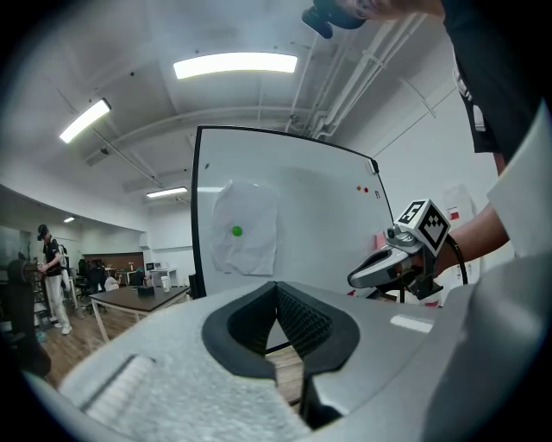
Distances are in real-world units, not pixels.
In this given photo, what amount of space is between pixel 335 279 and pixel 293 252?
24.3 centimetres

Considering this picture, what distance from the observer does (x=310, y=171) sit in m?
0.595

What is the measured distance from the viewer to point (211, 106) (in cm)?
175.9

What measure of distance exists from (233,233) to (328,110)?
8.391 feet

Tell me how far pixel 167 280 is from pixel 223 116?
288.0 centimetres

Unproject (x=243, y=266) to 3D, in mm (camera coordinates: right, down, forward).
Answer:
(-104, 152, 397)

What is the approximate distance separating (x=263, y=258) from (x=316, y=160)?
1.816ft

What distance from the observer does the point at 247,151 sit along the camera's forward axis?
0.506m

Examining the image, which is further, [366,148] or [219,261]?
[366,148]

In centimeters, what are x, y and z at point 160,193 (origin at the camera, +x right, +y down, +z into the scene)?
(-340.3, -74.3, 307.7)

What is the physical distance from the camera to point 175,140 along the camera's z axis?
213.8 centimetres

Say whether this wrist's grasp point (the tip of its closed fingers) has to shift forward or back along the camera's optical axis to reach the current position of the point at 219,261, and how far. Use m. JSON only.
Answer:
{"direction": "forward", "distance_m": 0.269}

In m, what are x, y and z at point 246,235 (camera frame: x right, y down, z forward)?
(-0.098, 0.054, 0.422)

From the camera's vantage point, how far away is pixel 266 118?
2.213 meters

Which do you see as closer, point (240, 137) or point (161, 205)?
point (240, 137)

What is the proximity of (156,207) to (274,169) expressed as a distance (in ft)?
16.874

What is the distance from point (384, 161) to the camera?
1480 mm

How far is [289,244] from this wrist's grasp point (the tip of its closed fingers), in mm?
367

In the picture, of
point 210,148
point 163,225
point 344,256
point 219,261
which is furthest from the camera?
point 163,225

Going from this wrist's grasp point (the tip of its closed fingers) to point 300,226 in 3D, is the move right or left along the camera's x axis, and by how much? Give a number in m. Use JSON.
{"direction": "right", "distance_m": 0.089}

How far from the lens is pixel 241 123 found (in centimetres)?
221.3

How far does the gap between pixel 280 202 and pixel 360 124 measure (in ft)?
7.822

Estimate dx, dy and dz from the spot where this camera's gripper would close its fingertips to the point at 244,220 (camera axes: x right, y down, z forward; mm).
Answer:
(-114, -48, 319)

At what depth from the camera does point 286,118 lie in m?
2.246

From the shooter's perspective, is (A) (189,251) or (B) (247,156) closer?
(B) (247,156)

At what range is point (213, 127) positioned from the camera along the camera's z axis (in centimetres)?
48.1

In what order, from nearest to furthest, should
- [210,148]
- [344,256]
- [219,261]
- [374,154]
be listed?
[219,261] < [210,148] < [344,256] < [374,154]
